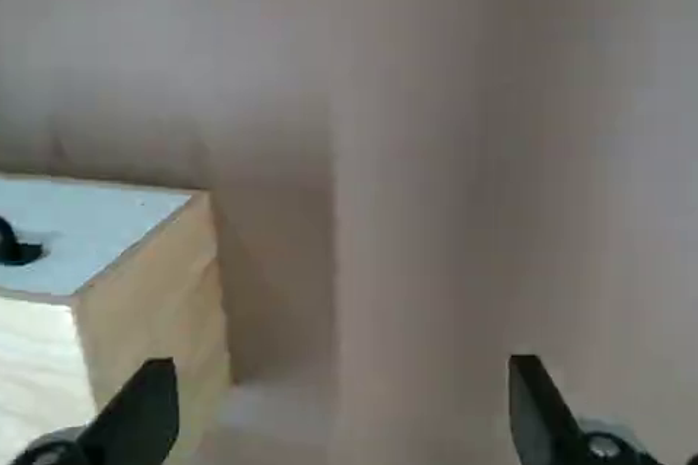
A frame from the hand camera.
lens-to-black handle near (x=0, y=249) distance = 0.456 metres
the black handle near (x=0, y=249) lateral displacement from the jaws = 0.301 metres left
